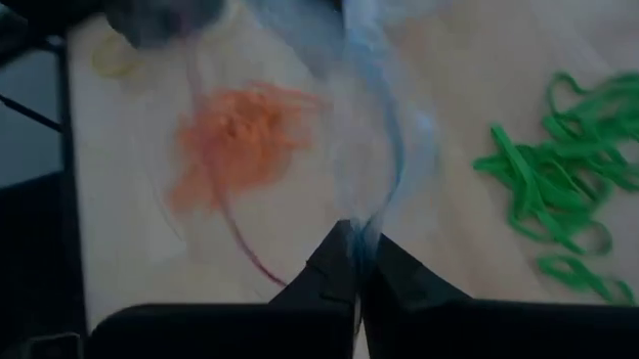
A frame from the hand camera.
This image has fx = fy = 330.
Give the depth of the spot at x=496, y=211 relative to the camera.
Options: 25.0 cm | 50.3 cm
25.0 cm
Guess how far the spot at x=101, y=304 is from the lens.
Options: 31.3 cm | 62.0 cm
31.3 cm
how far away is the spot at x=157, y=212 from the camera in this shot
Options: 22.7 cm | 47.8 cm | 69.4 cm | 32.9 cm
32.9 cm
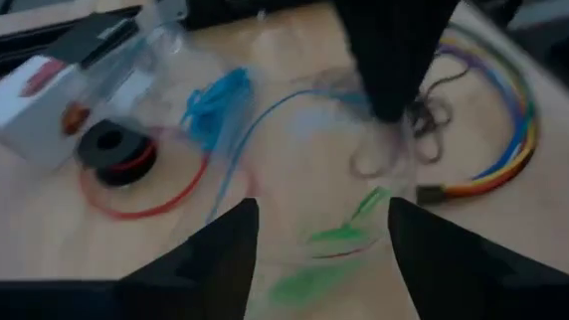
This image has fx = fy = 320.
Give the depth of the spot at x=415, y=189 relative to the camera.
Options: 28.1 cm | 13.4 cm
28.1 cm
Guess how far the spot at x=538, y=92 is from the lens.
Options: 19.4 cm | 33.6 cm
33.6 cm
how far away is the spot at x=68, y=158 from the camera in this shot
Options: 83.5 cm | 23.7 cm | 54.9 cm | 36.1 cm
36.1 cm
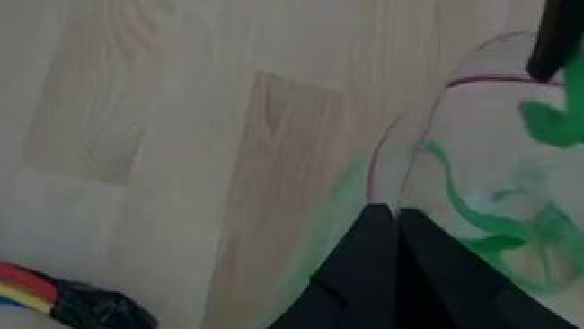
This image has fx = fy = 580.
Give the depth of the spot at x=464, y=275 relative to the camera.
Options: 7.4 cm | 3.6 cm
7.4 cm
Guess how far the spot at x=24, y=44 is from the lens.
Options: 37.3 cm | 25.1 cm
25.1 cm
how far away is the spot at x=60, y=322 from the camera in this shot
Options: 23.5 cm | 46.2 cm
23.5 cm
